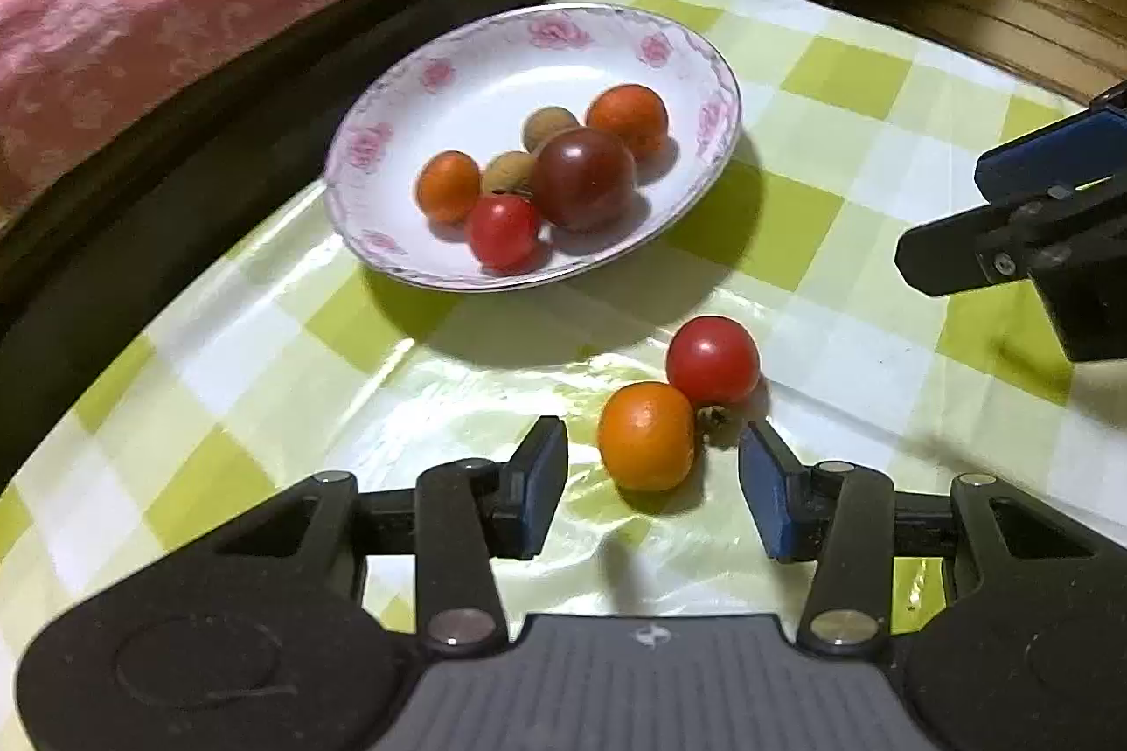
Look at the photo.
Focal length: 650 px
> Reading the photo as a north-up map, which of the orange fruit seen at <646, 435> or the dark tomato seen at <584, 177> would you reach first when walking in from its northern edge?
the dark tomato
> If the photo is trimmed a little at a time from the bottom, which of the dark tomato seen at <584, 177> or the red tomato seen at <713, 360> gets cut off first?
the red tomato
